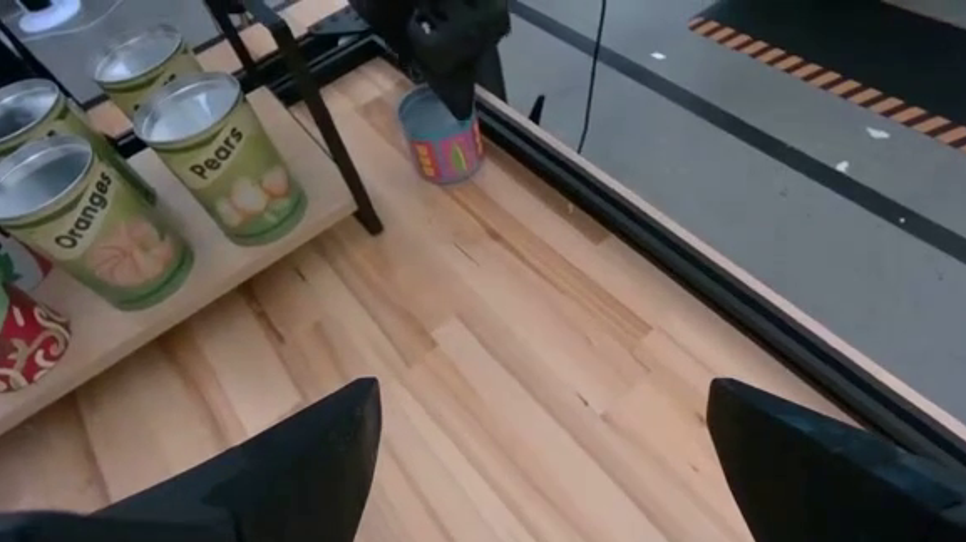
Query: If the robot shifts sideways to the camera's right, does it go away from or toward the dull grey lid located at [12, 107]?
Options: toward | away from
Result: away from
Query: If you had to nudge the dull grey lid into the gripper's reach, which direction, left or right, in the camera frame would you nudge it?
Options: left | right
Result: right
